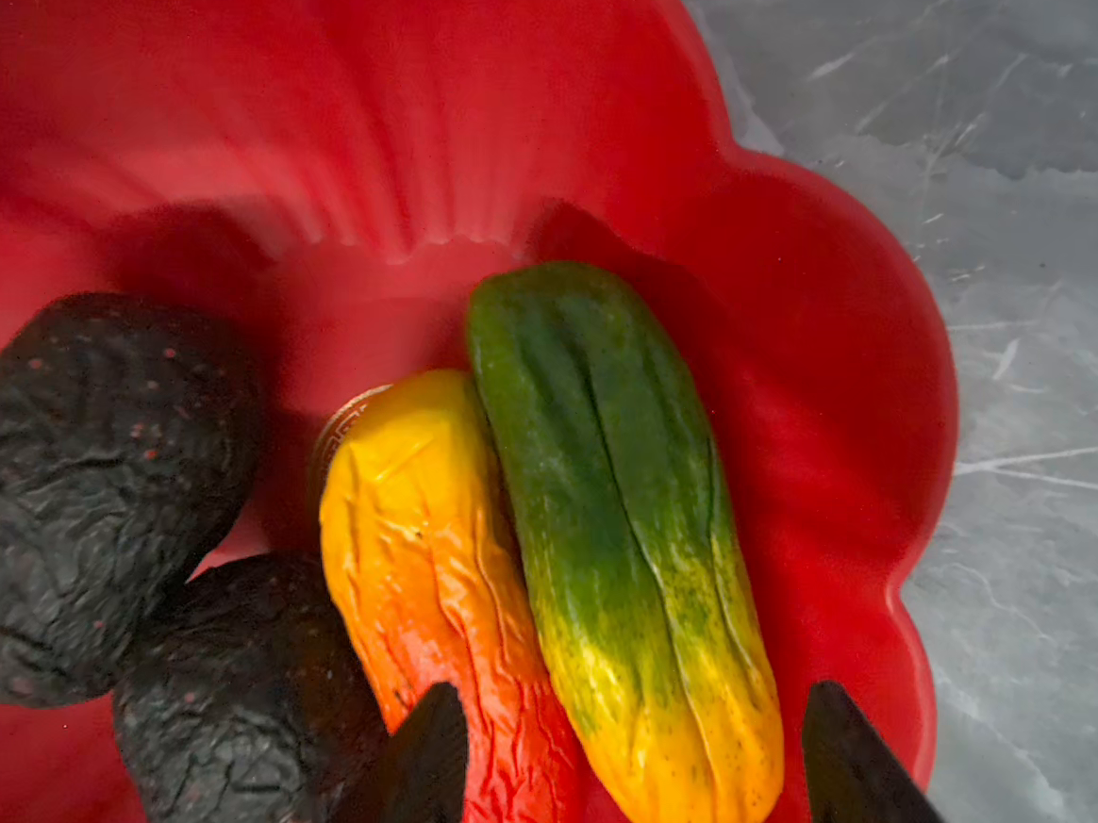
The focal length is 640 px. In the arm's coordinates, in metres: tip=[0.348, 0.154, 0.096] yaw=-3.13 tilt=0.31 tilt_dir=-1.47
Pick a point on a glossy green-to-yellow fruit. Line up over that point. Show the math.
Glossy green-to-yellow fruit: at (612, 510)
Spot straight below the gripper: (641, 609)
Error right in the image ≈ -0.006 m
Error up in the image ≈ 0.016 m
Image right, in the arm's axes = (cos(yaw), sin(yaw)) = (cos(-3.13), sin(-3.13)) = (-1.000, -0.012)
Image up, in the arm's axes = (-sin(yaw), cos(yaw)) = (0.012, -1.000)
Move = error right × image right + error up × image up = -0.006 × (-1.000, -0.012) + 0.016 × (0.012, -1.000) = (0.006, -0.016) m
Goal = tip + move = (0.348, 0.154) + (0.006, -0.016) = (0.354, 0.138) m
Distance to move = √(0.006² + (-0.016)²) = 0.017 m
Lined up before moving (within 0.02 m)? 0.017 < 0.02, so yes
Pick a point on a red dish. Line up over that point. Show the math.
Red dish: at (367, 51)
Spot straight below the gripper: (641, 609)
Error right in the image ≈ -0.055 m
Error up in the image ≈ 0.100 m
Image right, in the arm's axes = (cos(yaw), sin(yaw)) = (cos(-3.13), sin(-3.13)) = (-1.000, -0.012)
Image up, in the arm's axes = (-sin(yaw), cos(yaw)) = (0.012, -1.000)
Move = error right × image right + error up × image up = -0.055 × (-1.000, -0.012) + 0.100 × (0.012, -1.000) = (0.056, -0.099) m
Goal = tip + move = (0.348, 0.154) + (0.056, -0.099) = (0.404, 0.055) m
Distance to move = √(0.056² + (-0.099)²) = 0.114 m
Lined up before moving (within 0.02 m)? 0.114 ≥ 0.02, so no
